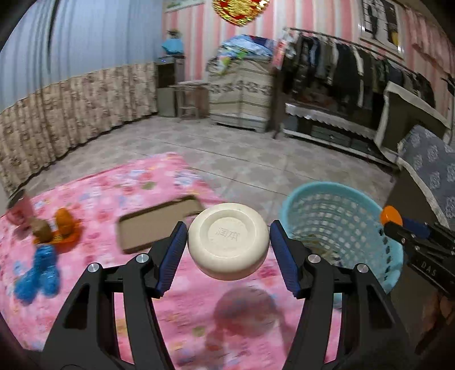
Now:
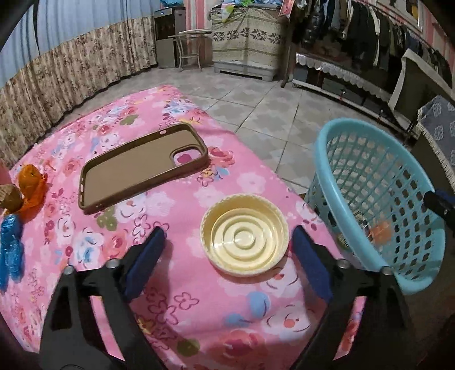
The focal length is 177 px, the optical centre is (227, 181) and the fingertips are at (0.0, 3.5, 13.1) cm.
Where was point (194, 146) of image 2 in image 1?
[199, 212]
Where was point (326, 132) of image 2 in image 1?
[291, 198]
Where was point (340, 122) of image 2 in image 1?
[304, 186]
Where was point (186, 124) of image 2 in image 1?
[193, 195]
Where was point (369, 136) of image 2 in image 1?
[334, 192]
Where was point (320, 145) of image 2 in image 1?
[283, 212]
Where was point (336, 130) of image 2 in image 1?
[302, 194]
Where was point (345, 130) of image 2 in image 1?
[311, 192]
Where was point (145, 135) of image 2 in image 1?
[164, 201]
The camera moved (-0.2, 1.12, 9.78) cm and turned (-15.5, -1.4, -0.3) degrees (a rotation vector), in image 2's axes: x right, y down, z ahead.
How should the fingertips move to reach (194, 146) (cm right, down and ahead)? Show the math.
Same point in image 1: (199, 212)
Lens distortion: too large to triangulate
Depth: about 18.5 cm
Right of the camera: about -3.6 cm
Down from the camera: about -3.8 cm
From the fingertips = (right, down, depth) - fingertips = (-3.6, -3.8, 18.5) - (0.0, 3.5, 13.1) = (-3.6, -7.3, 5.4) cm
Would the fingertips close on that exact spot? no
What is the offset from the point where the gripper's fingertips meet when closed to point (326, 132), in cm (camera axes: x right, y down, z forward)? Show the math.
Same point in image 1: (291, 198)
Lens distortion: too large to triangulate
Depth: about 16.8 cm
Right of the camera: about 11.0 cm
Down from the camera: about -5.4 cm
From the fingertips = (right, down, depth) - fingertips = (11.0, -5.4, 16.8) - (0.0, 3.5, 13.1) = (11.0, -8.9, 3.7) cm
Would the fingertips close on that exact spot? no
